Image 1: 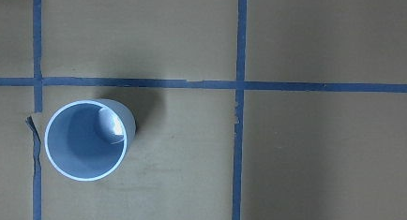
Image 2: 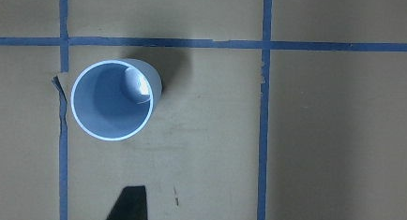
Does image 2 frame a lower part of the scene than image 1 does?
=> yes
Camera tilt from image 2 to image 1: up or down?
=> up
